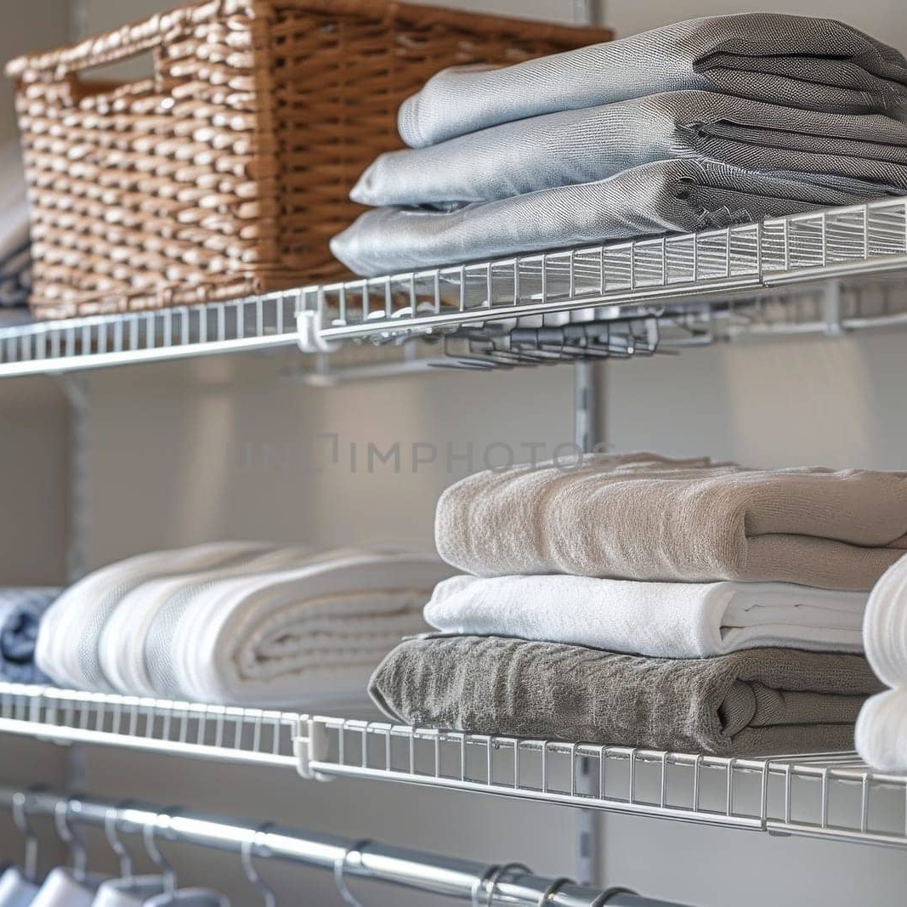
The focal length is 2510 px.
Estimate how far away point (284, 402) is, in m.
2.27
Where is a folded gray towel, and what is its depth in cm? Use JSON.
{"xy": [717, 135], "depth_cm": 144.0}
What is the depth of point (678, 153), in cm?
144.1
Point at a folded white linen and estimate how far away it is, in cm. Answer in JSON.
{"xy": [653, 612], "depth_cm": 146.0}
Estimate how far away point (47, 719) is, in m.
1.95
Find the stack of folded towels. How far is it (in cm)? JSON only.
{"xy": [665, 143], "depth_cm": 143.4}
